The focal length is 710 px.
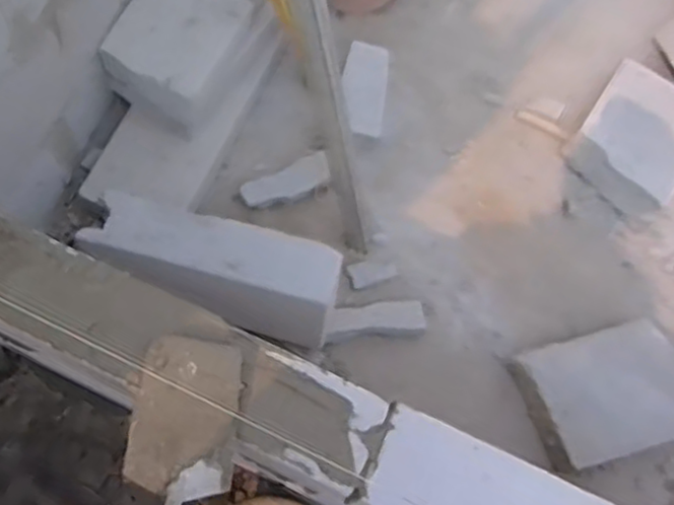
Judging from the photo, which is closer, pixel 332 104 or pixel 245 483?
pixel 332 104

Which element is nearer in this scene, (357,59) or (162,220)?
(162,220)

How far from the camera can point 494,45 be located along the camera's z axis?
1640 mm

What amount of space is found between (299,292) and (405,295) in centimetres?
31.1

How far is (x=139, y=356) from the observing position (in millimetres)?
642

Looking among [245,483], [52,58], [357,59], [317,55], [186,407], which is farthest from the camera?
[357,59]

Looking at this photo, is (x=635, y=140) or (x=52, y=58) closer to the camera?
(x=52, y=58)

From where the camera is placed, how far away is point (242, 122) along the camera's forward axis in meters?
1.46

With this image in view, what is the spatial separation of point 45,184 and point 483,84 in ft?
3.02

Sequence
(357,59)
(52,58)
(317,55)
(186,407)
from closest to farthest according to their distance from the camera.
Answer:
(186,407) < (317,55) < (52,58) < (357,59)

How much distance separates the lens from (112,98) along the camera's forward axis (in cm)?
138.4

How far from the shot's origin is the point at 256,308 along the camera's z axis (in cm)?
116.5

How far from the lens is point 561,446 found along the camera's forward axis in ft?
4.29

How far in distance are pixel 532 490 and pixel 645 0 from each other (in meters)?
1.38

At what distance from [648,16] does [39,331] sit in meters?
1.53

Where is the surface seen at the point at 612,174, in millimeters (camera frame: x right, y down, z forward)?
(507, -146, 1466)

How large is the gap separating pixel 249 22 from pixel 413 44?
13.98 inches

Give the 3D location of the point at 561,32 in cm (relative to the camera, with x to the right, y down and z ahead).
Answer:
(47.5, -48.0, 167.8)

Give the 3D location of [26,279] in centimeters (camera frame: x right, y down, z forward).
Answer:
(-31.7, 2.7, 68.5)

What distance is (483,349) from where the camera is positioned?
4.593ft

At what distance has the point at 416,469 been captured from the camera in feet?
2.25

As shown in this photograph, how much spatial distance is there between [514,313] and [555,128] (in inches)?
16.75

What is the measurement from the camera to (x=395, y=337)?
4.499 feet
